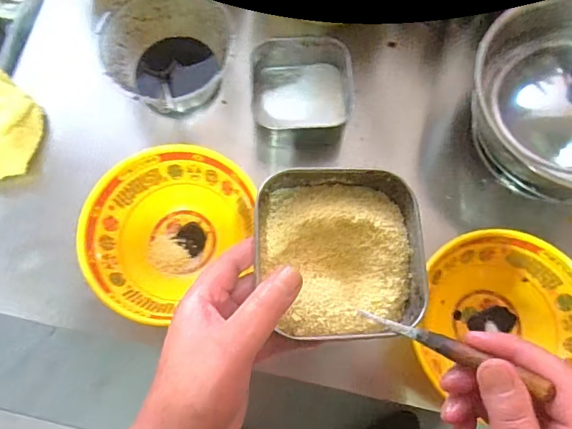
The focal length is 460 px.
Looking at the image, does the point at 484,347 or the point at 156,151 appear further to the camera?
the point at 156,151

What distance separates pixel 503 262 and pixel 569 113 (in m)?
0.163

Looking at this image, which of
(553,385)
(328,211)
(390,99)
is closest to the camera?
(553,385)

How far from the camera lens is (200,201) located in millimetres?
494

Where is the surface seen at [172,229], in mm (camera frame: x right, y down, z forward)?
(-122, 16, 493)

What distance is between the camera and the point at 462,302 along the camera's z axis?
1.546 ft

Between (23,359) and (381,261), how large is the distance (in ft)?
4.020

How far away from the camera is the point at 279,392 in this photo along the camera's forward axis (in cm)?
121.3

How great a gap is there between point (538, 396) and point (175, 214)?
0.372 m

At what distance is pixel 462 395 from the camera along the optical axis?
0.861 feet

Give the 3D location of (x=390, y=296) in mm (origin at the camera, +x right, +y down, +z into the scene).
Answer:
(70, 55, 307)

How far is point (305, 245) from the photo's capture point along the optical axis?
0.314 metres

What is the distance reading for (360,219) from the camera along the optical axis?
31.0 cm

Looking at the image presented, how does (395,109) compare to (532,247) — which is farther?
(395,109)

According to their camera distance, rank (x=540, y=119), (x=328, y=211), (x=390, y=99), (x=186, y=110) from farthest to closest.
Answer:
(x=390, y=99) > (x=186, y=110) > (x=540, y=119) > (x=328, y=211)

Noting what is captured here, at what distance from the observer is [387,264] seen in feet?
1.016

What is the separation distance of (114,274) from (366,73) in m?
0.457

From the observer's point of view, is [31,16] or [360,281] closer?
[360,281]

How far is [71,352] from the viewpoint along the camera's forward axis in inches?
49.79

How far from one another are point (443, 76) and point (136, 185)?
1.473ft

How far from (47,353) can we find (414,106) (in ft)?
3.731

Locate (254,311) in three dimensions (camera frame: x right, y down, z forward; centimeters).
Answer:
(-1.8, 5.6, 26.2)

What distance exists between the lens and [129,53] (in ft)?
1.740
